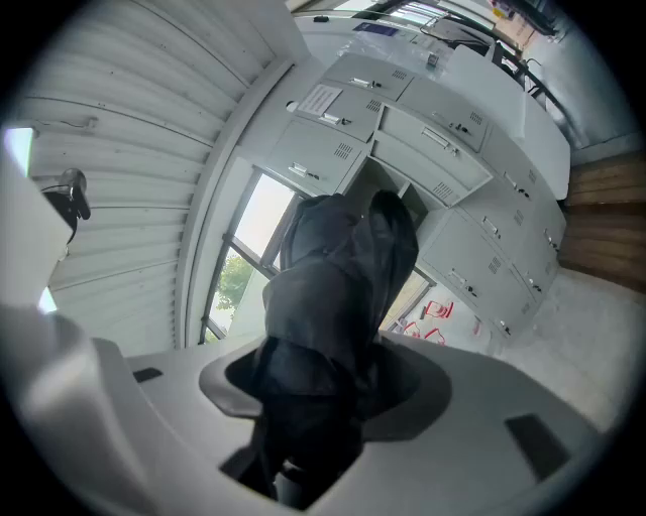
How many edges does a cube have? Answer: Twelve edges
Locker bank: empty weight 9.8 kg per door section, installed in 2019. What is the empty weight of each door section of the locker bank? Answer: Each door section weighs 9.8 kg when empty.
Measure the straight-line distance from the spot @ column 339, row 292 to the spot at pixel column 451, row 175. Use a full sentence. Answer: The vector from the spot @ column 339, row 292 to the spot at pixel column 451, row 175 has a length of 61.2 centimetres.
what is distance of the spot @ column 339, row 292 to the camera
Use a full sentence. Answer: The depth at the spot @ column 339, row 292 is 8.4 centimetres.
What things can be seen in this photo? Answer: There are metal lockers, a window, a ridged wall, a patch of brown floor and a dark shape in the middle.
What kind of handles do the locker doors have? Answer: Shiny metal handles
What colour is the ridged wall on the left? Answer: The ridged wall is white.
